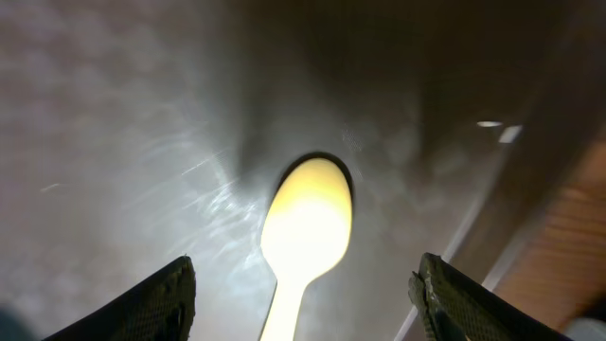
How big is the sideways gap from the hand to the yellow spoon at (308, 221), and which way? right by 3 millimeters
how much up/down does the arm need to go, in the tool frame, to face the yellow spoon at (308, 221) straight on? up by 5 millimeters
